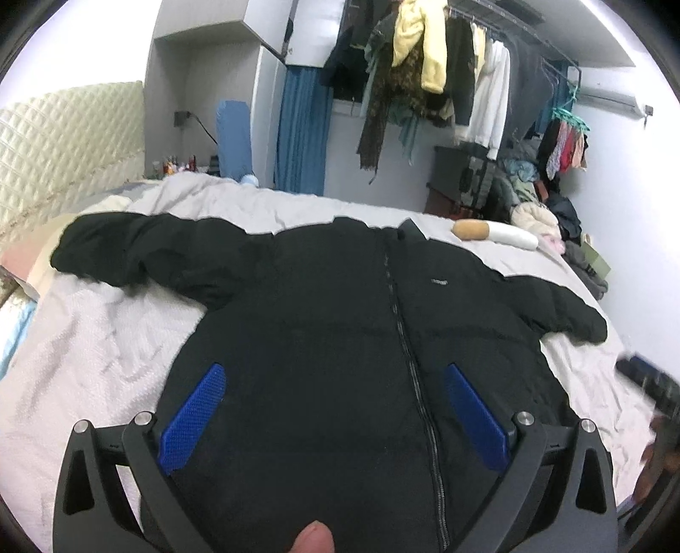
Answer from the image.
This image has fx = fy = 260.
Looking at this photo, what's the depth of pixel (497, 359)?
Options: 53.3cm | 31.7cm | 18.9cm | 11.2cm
31.7cm

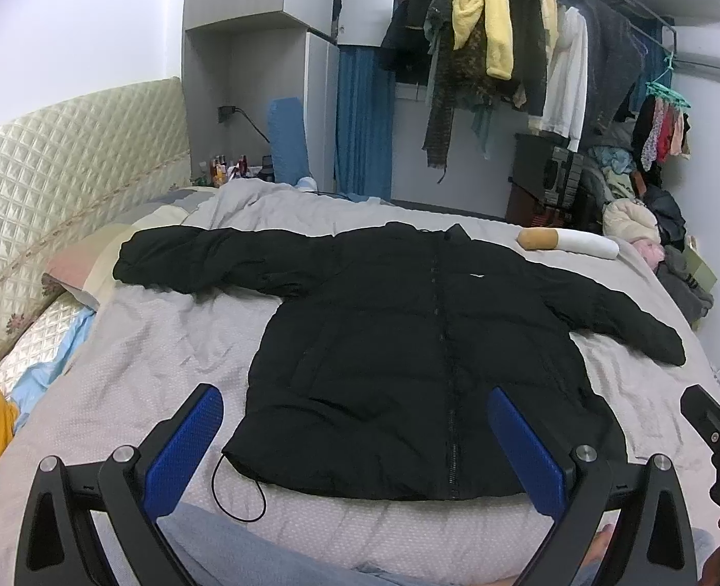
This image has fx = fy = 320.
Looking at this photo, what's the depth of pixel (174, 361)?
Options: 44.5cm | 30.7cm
44.5cm

